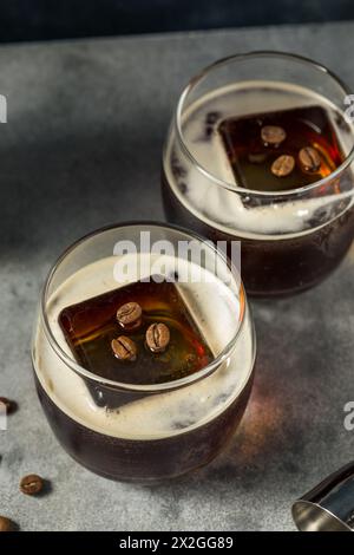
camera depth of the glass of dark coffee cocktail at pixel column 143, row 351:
67.0 cm
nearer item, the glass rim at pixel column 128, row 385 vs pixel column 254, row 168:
the glass rim at pixel column 128, row 385
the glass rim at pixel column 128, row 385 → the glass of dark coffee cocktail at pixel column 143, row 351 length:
3.8 cm
